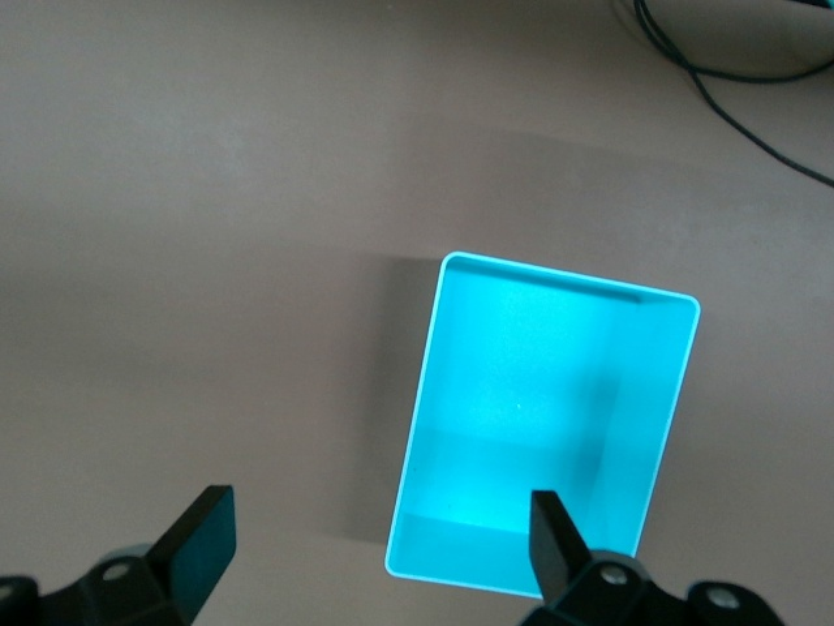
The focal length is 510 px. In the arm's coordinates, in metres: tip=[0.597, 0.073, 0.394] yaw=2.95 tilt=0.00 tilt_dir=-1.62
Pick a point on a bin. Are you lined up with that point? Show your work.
Bin: pixel (547, 431)
Spot straight below the gripper: (406, 328)
Offset right in the picture ≈ 0.159 m
Offset up in the picture ≈ -0.122 m
Picture right, in the arm's axes = (cos(yaw), sin(yaw)) = (cos(2.95), sin(2.95)) = (-0.982, 0.190)
Picture up, in the arm's axes = (-sin(yaw), cos(yaw)) = (-0.190, -0.982)
Move = offset right × picture right + offset up × picture up = 0.159 × (-0.982, 0.190) + (-0.122) × (-0.190, -0.982) = (-0.133, 0.150) m
Target = tip + move = (0.597, 0.073) + (-0.133, 0.150) = (0.464, 0.223) m
Length of the move = √((-0.133)² + 0.150²) = 0.200 m
Lined up (within 0.02 m)? 0.200 ≥ 0.02, so no
